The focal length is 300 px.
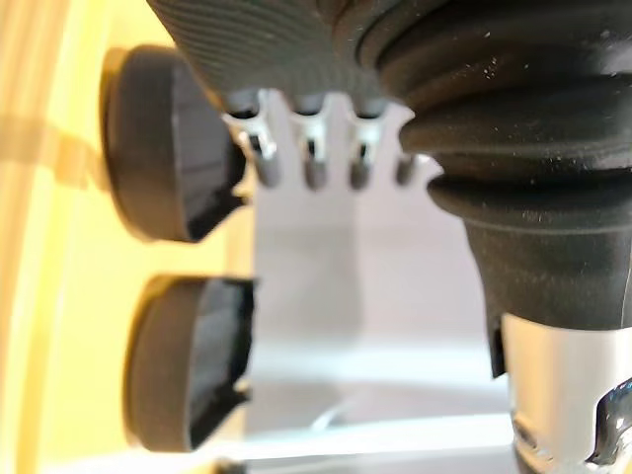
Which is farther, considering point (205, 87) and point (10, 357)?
point (10, 357)

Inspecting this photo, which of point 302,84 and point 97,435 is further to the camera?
point 97,435

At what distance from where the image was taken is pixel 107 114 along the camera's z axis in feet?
0.604

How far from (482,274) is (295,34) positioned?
7.0cm

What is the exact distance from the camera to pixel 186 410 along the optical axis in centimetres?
20.2

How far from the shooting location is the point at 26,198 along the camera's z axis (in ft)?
0.454

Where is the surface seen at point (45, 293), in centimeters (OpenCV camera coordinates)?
(-13.0, 2.3, 13.8)

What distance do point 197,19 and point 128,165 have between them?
14.9 centimetres

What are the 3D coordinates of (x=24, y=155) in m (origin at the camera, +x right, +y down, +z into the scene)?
(-0.144, -0.043, 0.141)

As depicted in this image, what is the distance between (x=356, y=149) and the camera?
0.473 feet

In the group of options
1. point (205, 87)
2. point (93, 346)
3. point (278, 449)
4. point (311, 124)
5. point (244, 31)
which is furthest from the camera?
point (278, 449)

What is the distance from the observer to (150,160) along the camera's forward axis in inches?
7.20

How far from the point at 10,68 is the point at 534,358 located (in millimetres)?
246

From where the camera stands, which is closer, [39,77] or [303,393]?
[39,77]

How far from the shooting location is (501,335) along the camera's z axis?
2.67 inches

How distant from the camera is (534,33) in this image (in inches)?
1.96

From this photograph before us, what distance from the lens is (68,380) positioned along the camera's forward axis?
0.503 ft

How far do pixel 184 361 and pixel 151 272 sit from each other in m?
0.081

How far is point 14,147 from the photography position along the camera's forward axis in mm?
141

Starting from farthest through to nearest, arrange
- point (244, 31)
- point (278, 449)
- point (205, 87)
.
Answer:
1. point (278, 449)
2. point (205, 87)
3. point (244, 31)

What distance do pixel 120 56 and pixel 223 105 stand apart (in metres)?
0.160

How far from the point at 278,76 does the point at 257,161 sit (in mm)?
61

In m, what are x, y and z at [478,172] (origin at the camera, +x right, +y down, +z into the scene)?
(0.032, -0.015, 0.061)
